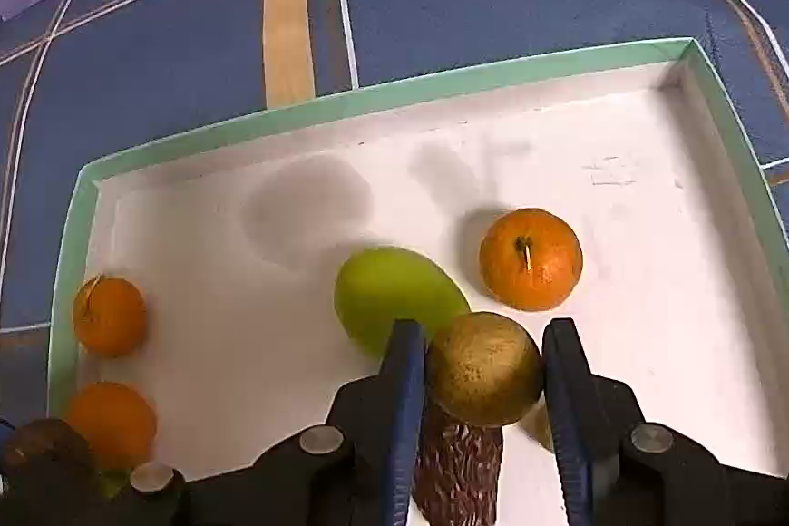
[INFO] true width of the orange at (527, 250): 3.4 centimetres
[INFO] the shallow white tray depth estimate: 22.9 centimetres
